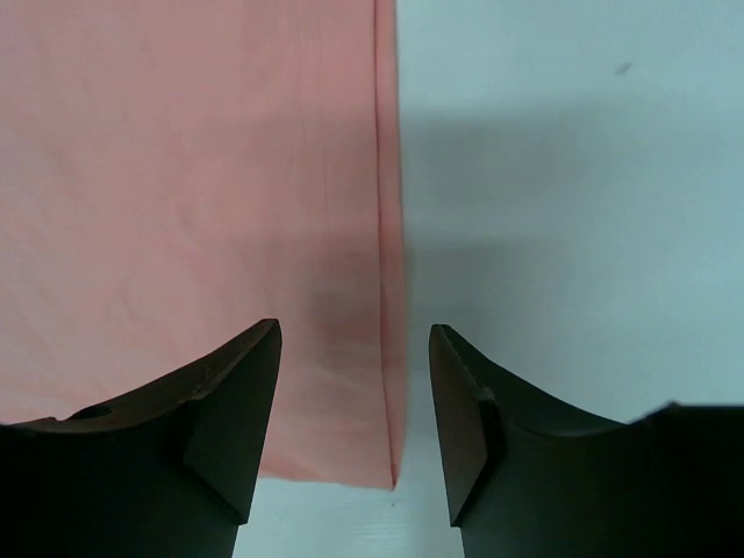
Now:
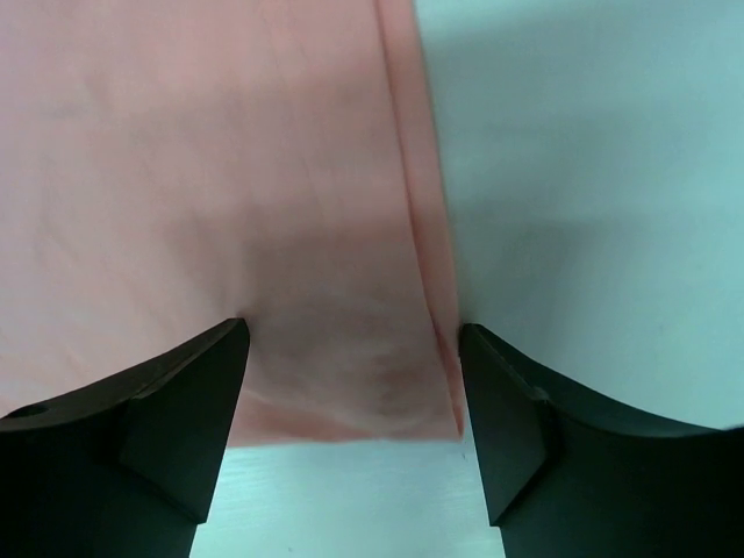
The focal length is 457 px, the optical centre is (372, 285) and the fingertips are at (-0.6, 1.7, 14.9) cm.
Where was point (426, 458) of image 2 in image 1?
[364, 502]
